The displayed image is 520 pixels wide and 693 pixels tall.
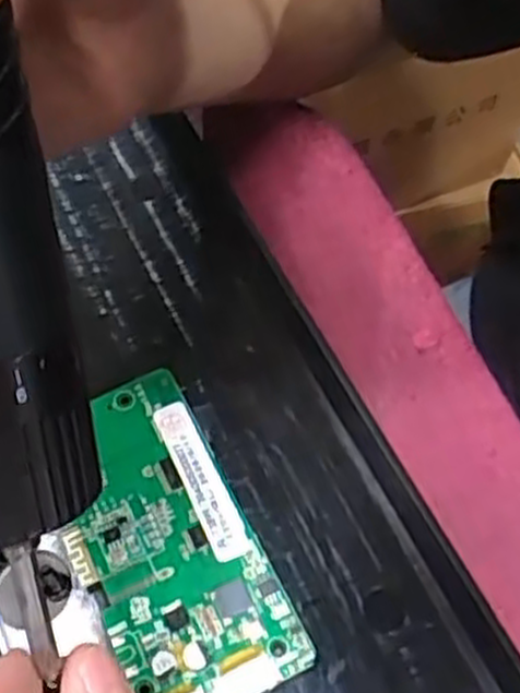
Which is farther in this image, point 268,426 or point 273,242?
point 273,242

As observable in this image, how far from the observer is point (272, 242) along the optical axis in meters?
0.304

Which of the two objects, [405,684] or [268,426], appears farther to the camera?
[268,426]

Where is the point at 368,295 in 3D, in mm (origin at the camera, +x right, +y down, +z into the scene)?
(36, -17, 296)

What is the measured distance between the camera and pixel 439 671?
240mm

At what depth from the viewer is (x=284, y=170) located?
318 millimetres

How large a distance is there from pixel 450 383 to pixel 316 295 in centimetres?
5.3

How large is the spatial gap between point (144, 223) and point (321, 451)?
0.100m

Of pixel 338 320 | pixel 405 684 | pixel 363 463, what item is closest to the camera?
pixel 405 684

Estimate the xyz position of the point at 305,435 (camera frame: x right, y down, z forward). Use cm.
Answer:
(1.3, 2.7, 26.7)

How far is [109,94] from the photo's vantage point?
0.186m

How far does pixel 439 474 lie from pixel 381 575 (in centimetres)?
3.7

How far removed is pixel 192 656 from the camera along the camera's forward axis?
22.8cm

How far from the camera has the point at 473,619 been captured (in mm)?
246

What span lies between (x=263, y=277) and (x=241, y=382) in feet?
0.132

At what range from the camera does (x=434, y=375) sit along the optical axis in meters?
0.281

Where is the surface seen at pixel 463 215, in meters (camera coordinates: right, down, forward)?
(0.222, -0.144, 0.965)

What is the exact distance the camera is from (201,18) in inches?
8.64

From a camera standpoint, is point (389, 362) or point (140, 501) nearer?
point (140, 501)

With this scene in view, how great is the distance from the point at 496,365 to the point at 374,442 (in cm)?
21.4

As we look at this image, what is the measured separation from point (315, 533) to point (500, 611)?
0.055 meters

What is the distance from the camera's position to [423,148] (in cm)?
83.5

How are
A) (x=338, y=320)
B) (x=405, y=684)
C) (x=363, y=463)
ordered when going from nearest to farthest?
(x=405, y=684)
(x=363, y=463)
(x=338, y=320)
